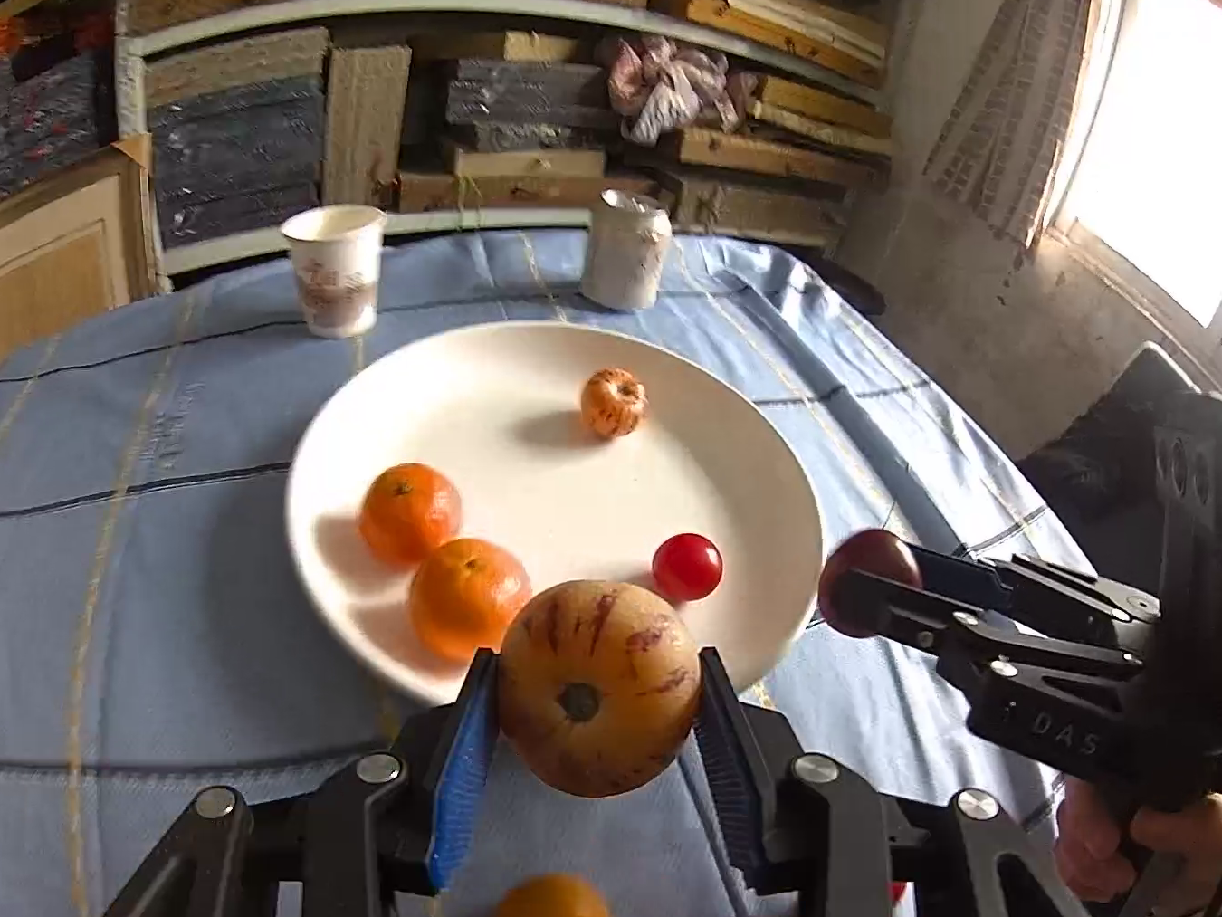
A tight bounding box around the paper cup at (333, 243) must grow to also include the large brownish-yellow fruit at (600, 663). Which side edge has to be pushed outward, the left or right one? Answer: Right.
Suppose the wrist-camera picture is spun 180 degrees. Of the paper cup or the large brownish-yellow fruit at (600, 663), which ends up closer to the image's top? Answer: The large brownish-yellow fruit.
To crop the large brownish-yellow fruit at (600, 663) out of the photo while keeping the paper cup, which edge should you trim from: bottom or top? Answer: Bottom.
With view-space z negative in front of the camera, would the large brownish-yellow fruit at (600, 663) or the paper cup have a z of greater magnitude? Answer the paper cup or the large brownish-yellow fruit at (600, 663). Answer: The paper cup.
Does moving the paper cup leftward, as the camera sees it, eat into the gap between it and the large brownish-yellow fruit at (600, 663)? Answer: No.
With view-space z negative in front of the camera, would the large brownish-yellow fruit at (600, 663) or the paper cup have a z of greater magnitude? Answer the large brownish-yellow fruit at (600, 663) or the paper cup. Answer: The paper cup.
